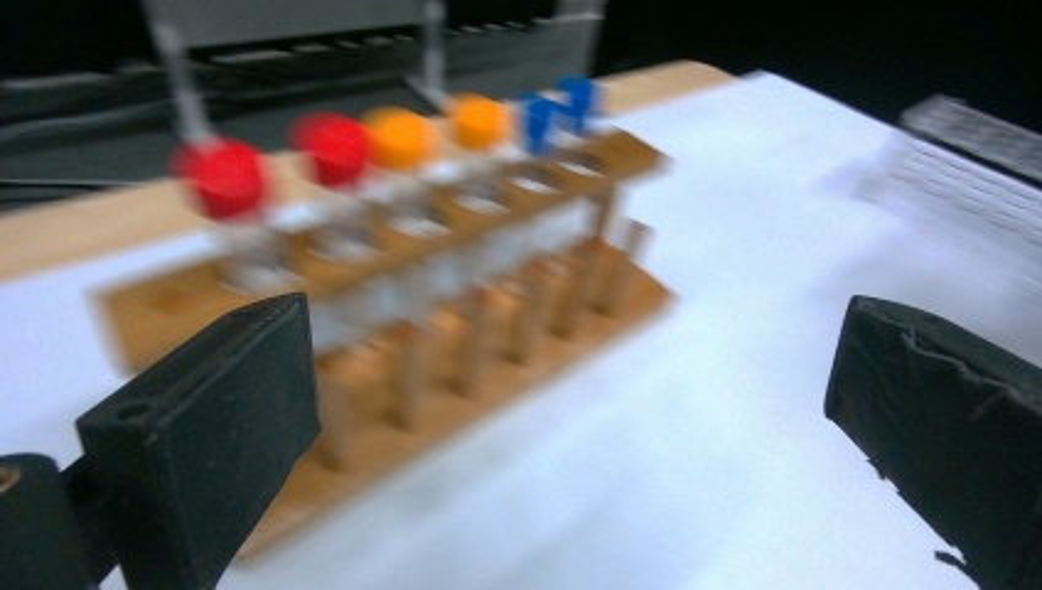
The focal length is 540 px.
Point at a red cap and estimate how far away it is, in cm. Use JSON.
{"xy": [330, 136], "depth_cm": 15.3}
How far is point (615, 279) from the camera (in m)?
0.265
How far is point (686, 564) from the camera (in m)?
0.208
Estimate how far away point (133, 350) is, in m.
0.148
